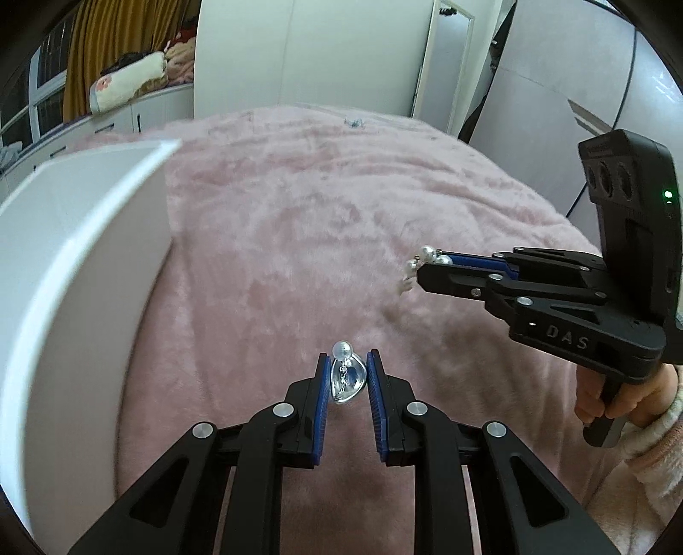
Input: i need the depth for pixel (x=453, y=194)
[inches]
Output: 14.7 inches
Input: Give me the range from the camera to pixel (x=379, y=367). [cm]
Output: 10.5 centimeters
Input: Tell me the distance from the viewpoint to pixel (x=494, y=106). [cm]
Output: 123.5 centimeters
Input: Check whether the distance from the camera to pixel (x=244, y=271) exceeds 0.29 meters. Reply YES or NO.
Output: NO
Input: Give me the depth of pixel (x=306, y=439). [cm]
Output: 6.9 centimeters
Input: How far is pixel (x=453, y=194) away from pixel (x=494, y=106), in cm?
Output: 167.3 centimeters
